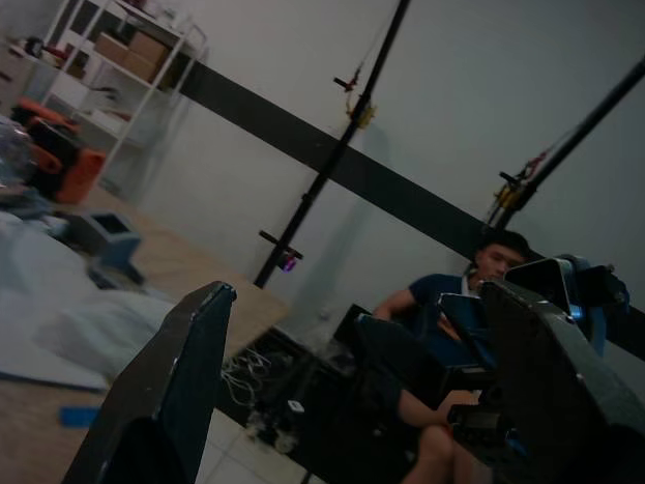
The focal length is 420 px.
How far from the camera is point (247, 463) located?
1373 millimetres

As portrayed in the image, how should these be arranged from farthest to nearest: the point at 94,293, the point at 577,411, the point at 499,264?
the point at 499,264, the point at 94,293, the point at 577,411

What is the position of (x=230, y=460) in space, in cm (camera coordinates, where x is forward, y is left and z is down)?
(134.1, 29.3, 69.4)

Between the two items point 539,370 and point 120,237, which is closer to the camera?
point 539,370

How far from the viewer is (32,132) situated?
57.3 cm

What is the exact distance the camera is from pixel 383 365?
0.267 metres

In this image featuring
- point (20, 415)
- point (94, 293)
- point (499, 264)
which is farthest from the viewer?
point (499, 264)

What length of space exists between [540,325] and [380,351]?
186mm

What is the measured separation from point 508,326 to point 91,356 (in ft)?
0.940

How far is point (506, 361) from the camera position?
3.68 inches

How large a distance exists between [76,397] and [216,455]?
1227 millimetres

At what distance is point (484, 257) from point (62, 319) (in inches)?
61.10

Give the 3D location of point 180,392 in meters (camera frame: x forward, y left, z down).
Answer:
(0.072, 0.024, 0.026)

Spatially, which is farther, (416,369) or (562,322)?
(416,369)

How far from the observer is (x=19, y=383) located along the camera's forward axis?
24.4cm

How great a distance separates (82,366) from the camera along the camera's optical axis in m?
0.281

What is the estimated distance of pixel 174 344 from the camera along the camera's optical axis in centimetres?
7.7

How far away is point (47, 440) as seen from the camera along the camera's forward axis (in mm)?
222

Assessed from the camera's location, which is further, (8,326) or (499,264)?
(499,264)

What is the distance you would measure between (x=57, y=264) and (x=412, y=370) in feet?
0.999

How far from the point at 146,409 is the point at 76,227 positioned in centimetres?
47.7

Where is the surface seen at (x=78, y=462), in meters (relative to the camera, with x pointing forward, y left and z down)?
(0.063, 0.036, 0.033)

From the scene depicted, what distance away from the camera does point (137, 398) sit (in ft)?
0.222
